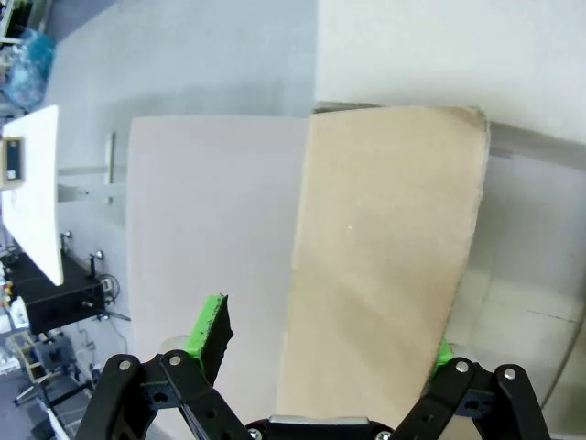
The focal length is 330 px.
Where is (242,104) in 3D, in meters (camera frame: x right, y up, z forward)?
(-0.224, 0.529, 1.390)

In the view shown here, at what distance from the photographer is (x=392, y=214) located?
0.480 ft

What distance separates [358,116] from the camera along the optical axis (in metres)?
0.158

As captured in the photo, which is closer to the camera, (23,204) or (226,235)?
(226,235)

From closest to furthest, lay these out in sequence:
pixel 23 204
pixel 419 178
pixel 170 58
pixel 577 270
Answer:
pixel 419 178
pixel 577 270
pixel 23 204
pixel 170 58

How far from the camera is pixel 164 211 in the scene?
434 mm

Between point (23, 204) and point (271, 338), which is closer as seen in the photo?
point (271, 338)

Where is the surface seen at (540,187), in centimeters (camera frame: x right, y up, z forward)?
(19.1, 2.9, 20.5)

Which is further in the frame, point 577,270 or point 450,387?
point 577,270

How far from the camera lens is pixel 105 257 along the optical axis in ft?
7.572

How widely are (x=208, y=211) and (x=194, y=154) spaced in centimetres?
7.3

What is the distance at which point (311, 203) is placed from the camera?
188 mm

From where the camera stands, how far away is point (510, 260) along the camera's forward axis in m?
0.225

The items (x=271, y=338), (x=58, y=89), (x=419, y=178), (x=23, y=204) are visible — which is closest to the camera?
(x=419, y=178)

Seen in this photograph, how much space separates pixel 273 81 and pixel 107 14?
191.0cm

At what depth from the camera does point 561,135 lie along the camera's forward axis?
0.364 ft

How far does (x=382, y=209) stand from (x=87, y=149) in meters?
2.680

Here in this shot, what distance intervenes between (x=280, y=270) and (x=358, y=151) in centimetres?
20.8

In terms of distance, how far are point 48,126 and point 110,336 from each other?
7.044 feet

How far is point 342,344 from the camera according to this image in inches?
6.84

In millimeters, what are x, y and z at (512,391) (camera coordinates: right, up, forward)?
(67, -51, 76)

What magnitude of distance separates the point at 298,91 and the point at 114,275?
1.923 metres

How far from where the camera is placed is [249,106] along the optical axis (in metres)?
1.373
